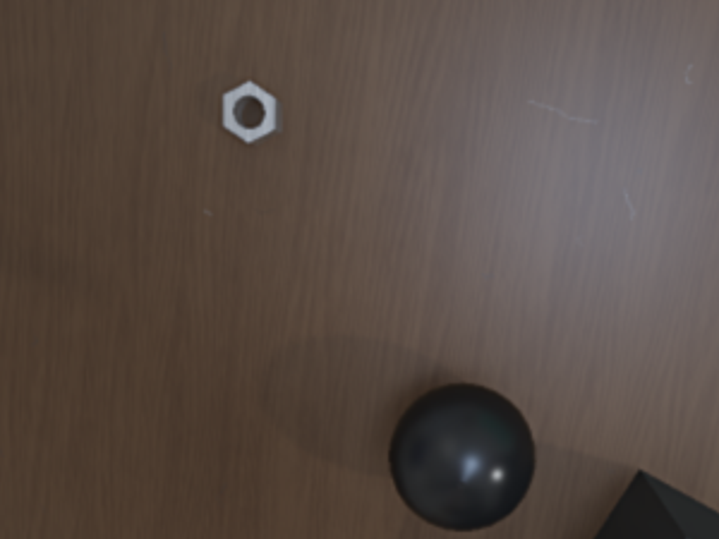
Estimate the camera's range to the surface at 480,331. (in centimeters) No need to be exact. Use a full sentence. The camera's distance to the surface at 480,331 comes out to 27 centimeters.
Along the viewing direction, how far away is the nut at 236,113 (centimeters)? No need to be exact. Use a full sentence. The distance from the camera to the nut at 236,113 is 27 centimeters.
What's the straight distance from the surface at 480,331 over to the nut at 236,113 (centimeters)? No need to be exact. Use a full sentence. The distance from the surface at 480,331 to the nut at 236,113 is 13 centimeters.
